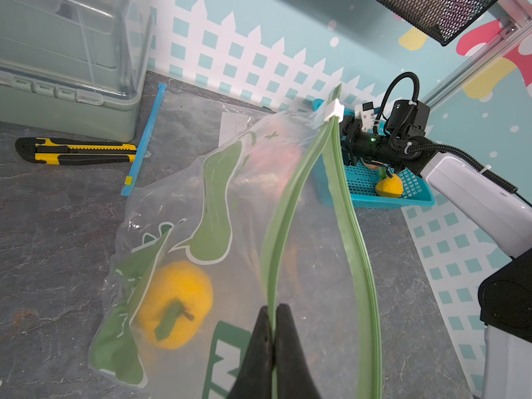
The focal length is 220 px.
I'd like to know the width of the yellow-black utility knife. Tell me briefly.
It measures about 3.9 cm.
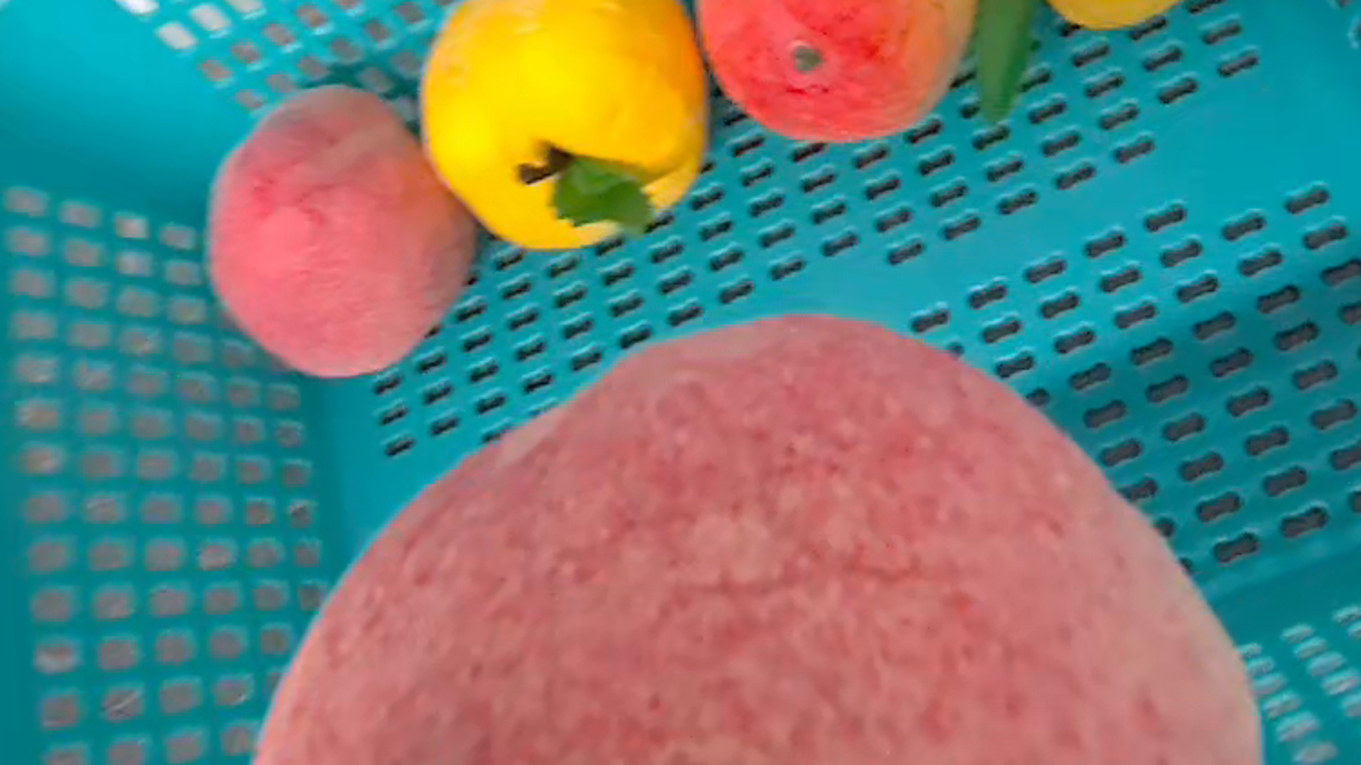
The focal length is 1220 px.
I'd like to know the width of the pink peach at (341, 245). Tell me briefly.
It measures about 6.1 cm.
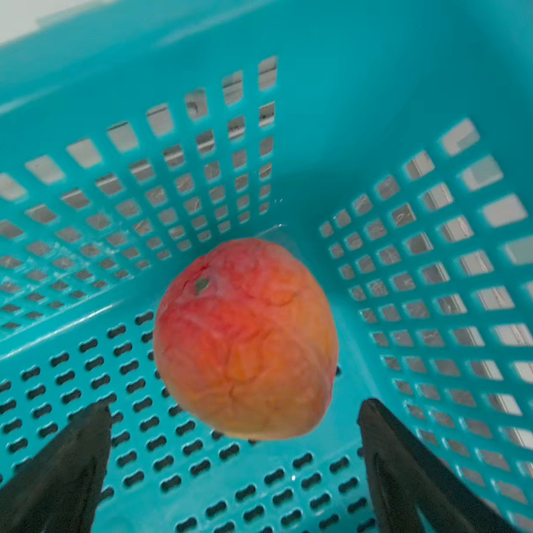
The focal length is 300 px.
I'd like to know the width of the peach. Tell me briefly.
It measures about 6.7 cm.
